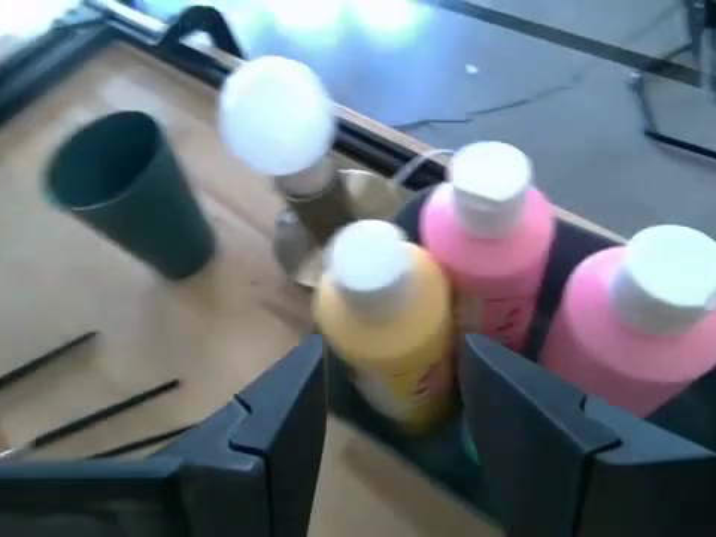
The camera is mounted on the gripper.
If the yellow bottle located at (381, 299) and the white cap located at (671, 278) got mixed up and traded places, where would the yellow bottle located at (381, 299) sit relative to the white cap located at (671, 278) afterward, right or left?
right
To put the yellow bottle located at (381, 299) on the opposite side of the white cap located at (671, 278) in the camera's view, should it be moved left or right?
right
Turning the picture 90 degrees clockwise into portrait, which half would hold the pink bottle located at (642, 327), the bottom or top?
bottom
